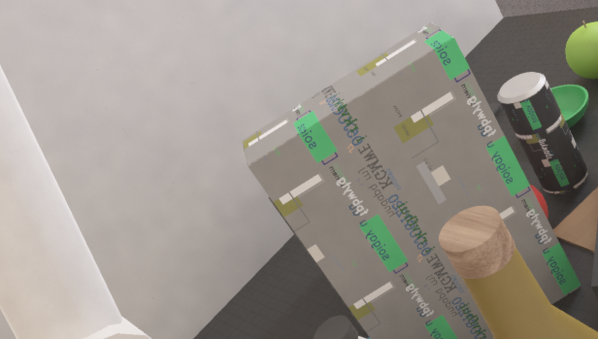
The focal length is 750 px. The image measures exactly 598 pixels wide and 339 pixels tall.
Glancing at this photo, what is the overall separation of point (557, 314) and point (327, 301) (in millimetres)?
546

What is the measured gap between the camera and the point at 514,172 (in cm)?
62.5

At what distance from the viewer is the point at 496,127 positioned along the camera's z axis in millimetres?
606

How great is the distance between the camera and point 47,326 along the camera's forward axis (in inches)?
22.59

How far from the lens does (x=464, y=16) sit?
1228mm

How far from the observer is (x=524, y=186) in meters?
0.632

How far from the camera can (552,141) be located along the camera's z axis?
0.766 m

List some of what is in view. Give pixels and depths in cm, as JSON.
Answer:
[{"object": "box", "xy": [397, 194], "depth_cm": 61.6}, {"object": "can", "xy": [543, 132], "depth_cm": 76.1}]

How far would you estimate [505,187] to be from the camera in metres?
0.630

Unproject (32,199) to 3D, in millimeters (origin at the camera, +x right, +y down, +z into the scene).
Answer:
(-194, 22, 556)

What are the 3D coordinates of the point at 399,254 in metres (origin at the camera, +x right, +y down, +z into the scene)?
(0.086, 0.073, 0.639)

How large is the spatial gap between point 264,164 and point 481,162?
18.2 centimetres

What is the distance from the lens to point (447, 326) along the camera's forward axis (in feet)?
2.221

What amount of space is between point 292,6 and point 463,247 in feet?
2.521
